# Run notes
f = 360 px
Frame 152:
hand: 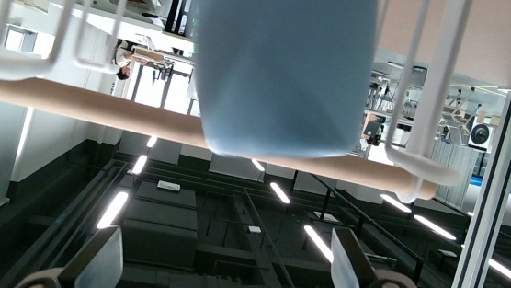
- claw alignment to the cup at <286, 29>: Right: 2.1 centimeters and up: 8.8 centimeters
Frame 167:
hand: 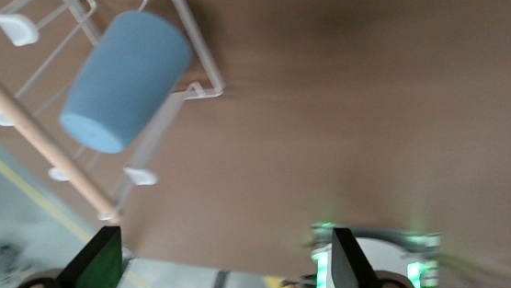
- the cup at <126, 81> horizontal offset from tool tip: Left: 8.8 centimeters
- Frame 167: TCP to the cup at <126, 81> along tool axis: 12.2 centimeters
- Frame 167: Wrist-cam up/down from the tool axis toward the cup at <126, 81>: Up
